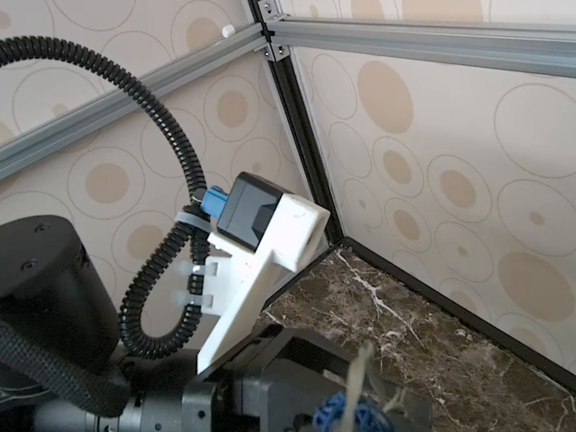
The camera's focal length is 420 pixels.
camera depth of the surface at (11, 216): 0.596 metres
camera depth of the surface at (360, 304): 0.740 metres
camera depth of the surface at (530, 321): 0.580 metres
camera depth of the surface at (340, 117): 0.699 metres
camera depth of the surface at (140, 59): 0.619 metres
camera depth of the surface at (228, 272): 0.220 metres
